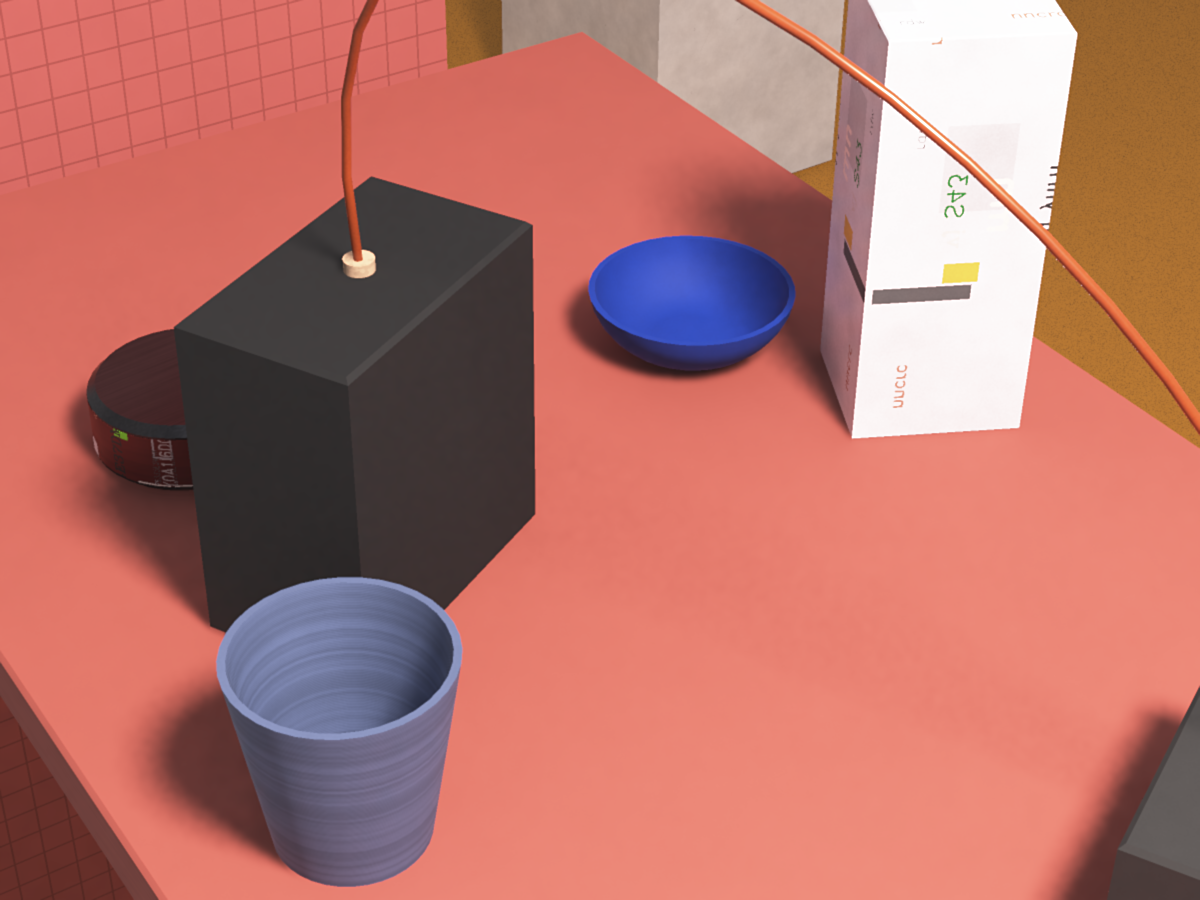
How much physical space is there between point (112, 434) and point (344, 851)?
268mm

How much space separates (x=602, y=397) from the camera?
1.035 m

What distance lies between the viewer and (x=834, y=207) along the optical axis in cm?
101.6

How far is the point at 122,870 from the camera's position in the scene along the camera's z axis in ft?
2.693

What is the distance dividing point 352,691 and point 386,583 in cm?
4.8

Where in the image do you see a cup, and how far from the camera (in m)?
(344,685), 0.814 m

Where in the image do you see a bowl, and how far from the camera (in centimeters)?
(691,300), 109.3 centimeters

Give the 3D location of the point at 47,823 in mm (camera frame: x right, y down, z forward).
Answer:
(-417, 282, 1687)

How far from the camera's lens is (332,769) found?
0.741 metres

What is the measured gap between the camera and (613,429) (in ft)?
3.329

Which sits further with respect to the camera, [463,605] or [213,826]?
[463,605]

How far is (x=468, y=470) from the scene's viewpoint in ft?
2.919

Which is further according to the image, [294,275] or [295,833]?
[294,275]

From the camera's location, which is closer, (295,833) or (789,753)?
(295,833)

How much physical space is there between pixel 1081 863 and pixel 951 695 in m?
0.095

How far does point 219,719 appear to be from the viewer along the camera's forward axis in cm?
85.8

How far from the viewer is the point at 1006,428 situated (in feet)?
3.337

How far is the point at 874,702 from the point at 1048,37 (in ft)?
0.909

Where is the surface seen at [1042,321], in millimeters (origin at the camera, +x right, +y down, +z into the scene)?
(542, -157, 2736)
